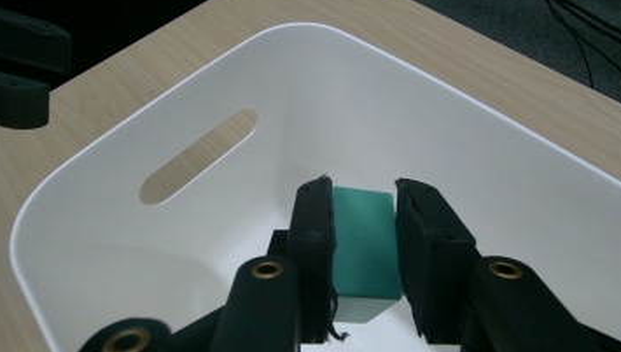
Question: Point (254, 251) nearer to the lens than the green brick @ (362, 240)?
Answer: No.

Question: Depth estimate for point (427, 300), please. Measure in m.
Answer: It's about 0.08 metres away.

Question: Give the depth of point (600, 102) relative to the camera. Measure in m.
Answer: Approximately 0.34 metres.

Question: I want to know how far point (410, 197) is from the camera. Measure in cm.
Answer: Roughly 9 centimetres.

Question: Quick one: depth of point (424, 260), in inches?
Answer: Its depth is about 3 inches.

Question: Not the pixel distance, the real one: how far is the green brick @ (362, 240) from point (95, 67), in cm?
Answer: That's roughly 45 centimetres.

